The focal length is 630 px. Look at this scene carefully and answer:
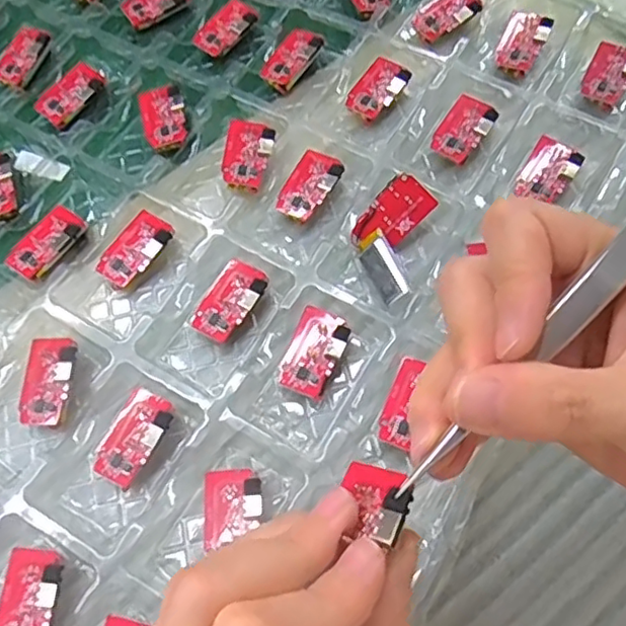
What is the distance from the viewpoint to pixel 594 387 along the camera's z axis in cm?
14.7

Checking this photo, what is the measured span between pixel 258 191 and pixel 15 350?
0.415 ft

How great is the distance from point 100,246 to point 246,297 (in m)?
0.078

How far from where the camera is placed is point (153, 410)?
24.7 centimetres

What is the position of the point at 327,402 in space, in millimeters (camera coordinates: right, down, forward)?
(6, 37, 258)

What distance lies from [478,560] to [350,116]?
206mm

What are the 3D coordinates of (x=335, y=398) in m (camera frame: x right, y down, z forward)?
(0.009, 0.035, 0.260)

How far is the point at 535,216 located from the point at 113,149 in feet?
0.749

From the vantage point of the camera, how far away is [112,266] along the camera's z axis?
27.4 centimetres

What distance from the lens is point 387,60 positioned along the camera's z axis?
12.39 inches

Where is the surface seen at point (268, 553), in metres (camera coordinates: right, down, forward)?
(-0.010, 0.055, 0.143)

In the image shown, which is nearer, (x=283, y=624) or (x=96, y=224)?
(x=283, y=624)

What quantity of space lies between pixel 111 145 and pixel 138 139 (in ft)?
0.048

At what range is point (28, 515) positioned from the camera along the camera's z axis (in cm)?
22.5

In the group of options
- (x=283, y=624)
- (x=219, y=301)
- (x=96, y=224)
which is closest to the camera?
(x=283, y=624)

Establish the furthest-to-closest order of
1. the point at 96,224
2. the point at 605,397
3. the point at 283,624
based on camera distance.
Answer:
the point at 96,224, the point at 605,397, the point at 283,624

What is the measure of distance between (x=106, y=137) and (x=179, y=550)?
0.197 m

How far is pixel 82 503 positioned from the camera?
9.59 inches

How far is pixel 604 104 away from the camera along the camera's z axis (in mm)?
301

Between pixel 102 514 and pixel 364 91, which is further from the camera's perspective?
pixel 364 91

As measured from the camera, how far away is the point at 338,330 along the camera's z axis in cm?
25.8

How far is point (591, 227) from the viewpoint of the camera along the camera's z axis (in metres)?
0.162

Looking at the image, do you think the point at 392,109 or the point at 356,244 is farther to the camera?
the point at 392,109
